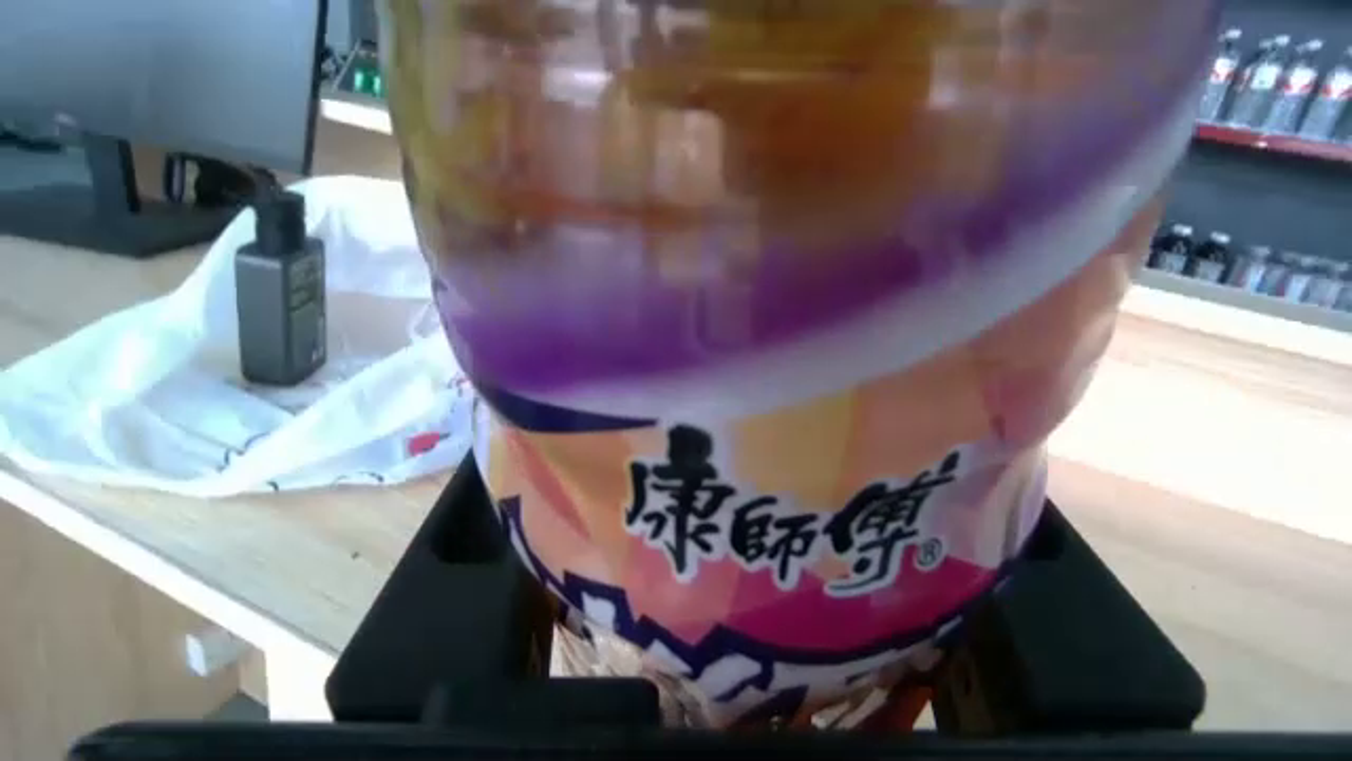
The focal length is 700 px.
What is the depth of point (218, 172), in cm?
90.3
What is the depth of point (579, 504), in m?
0.07
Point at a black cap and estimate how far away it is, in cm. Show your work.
Position in the image: (279, 225)
Edge pixels: (278, 193), (282, 254)
Size in the image = √((282 - 278)² + (254 - 193)²) = 61 px
True size ≈ 4.3 cm
Depth = focal length × true size / size in the image = 700 × 4.3 / 61 = 49.3 cm
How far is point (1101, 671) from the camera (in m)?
0.07
